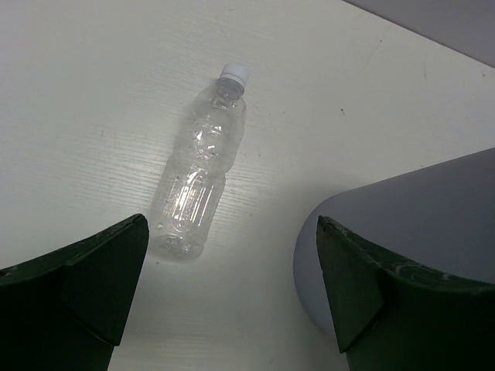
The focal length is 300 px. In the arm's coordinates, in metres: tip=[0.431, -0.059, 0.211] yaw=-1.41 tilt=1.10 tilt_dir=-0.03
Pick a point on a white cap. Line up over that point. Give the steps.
White cap: pixel (234, 71)
Going straight down, the gripper lands at: (180, 233)
Error right in the picture ≈ 0.047 m
Error up in the picture ≈ 0.172 m
Picture right, in the arm's axes = (cos(yaw), sin(yaw)) = (cos(-1.41), sin(-1.41)) = (0.160, -0.987)
Picture up, in the arm's axes = (-sin(yaw), cos(yaw)) = (0.987, 0.160)
Move = error right · picture right + error up · picture up = 0.047 · (0.160, -0.987) + 0.172 · (0.987, 0.160) = (0.177, -0.019) m
Goal = tip + move = (0.431, -0.059) + (0.177, -0.019) = (0.608, -0.078) m
Length of the move = √(0.177² + (-0.019)²) = 0.178 m
Already lined up (within 0.02 m)? 0.178 ≥ 0.02, so no
